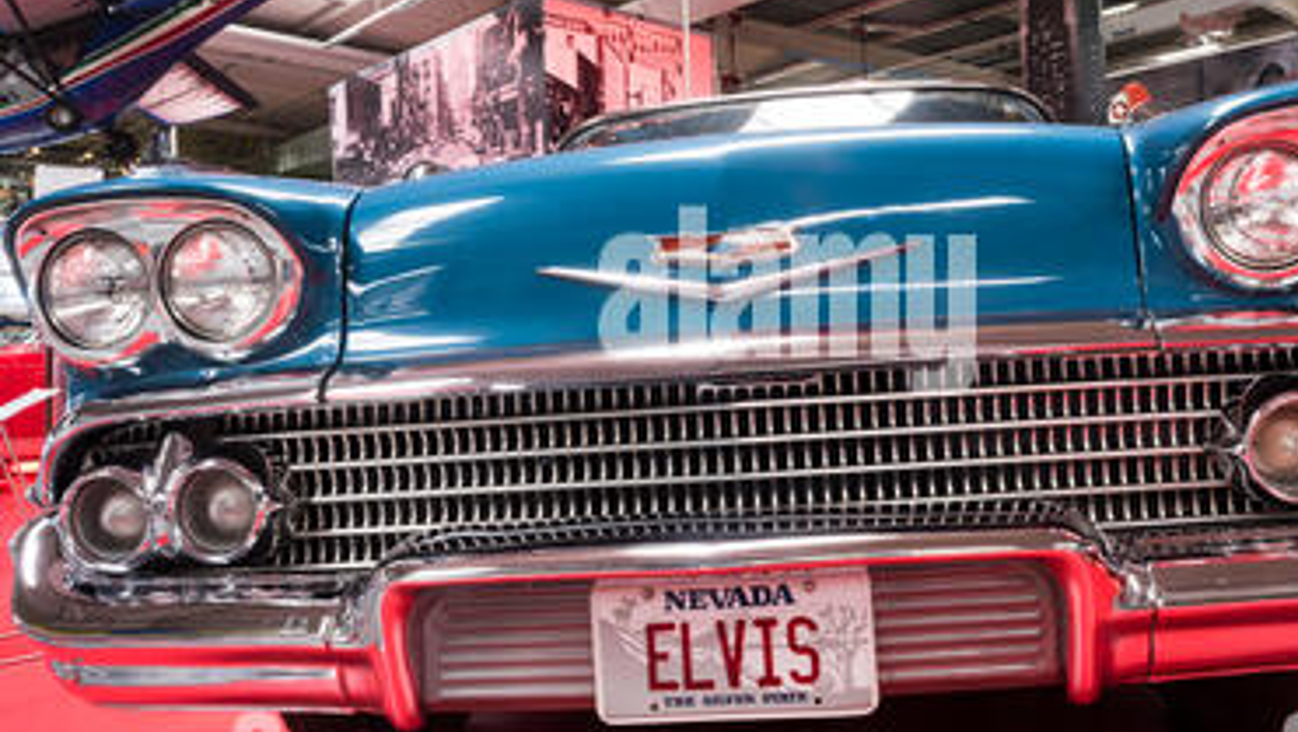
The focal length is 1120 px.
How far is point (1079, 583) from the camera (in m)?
1.338
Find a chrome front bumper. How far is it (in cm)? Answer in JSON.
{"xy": [1075, 565], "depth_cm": 133.3}
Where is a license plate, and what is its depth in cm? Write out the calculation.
Location: (736, 649)
Opposite edges: (596, 653), (872, 642)
Span in pixels = sqrt((872 - 596)^2 + (653 - 642)^2) = 276 px
True span ≈ 34.6 cm
Distance = focal length * true span / span in pixels = 1120 * 34.6 / 276 = 140.4 cm
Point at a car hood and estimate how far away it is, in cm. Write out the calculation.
Location: (746, 239)
Opposite edges: (348, 274), (1131, 211)
Span in pixels = sqrt((1131 - 348)^2 + (274 - 211)^2) = 786 px
True span ≈ 104.8 cm
Distance = focal length * true span / span in pixels = 1120 * 104.8 / 786 = 149.3 cm
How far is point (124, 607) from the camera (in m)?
1.465
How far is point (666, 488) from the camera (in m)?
1.500
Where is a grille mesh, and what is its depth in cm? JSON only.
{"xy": [781, 450], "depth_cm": 148.6}
